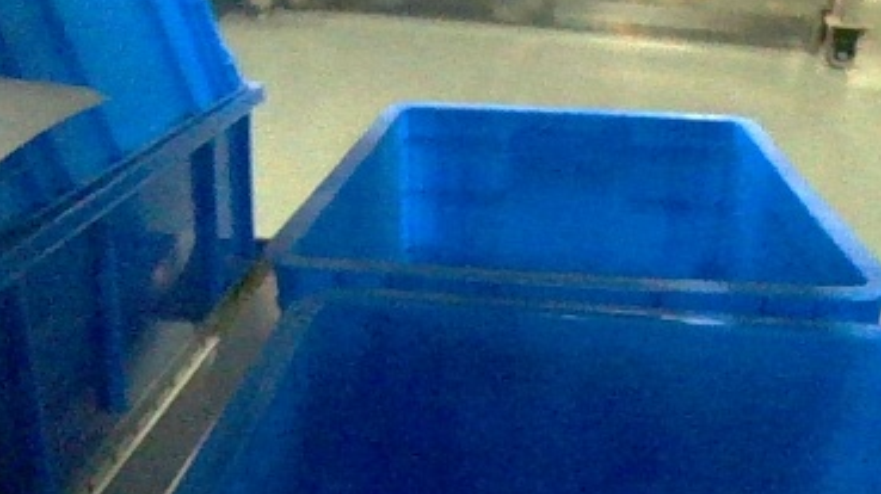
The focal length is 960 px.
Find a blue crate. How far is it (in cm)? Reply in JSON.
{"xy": [624, 208], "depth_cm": 87.8}
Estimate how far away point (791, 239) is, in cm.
64.4
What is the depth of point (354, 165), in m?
0.675
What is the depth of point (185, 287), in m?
0.750
